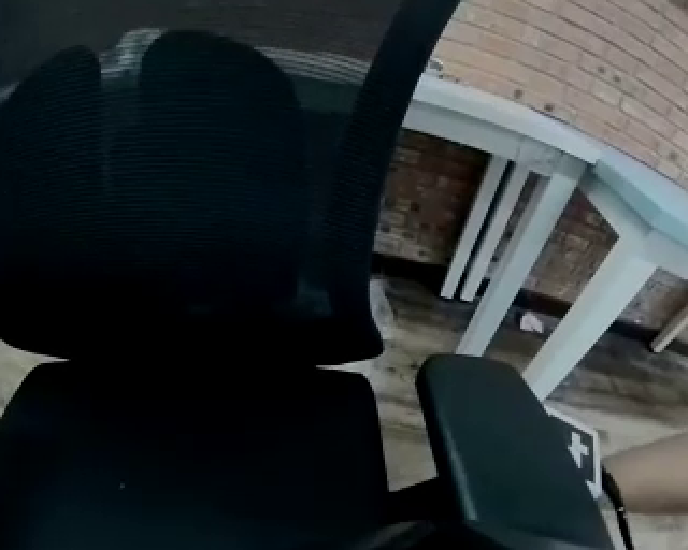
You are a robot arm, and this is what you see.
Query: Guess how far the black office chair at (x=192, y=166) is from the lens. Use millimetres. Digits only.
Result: 264
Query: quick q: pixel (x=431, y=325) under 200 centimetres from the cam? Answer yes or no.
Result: yes
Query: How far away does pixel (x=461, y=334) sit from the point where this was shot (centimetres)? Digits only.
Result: 110.8
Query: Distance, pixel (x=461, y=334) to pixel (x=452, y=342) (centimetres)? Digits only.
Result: 6.1
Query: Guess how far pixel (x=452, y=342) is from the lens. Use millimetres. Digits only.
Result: 1074
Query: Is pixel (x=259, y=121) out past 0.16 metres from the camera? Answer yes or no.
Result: yes
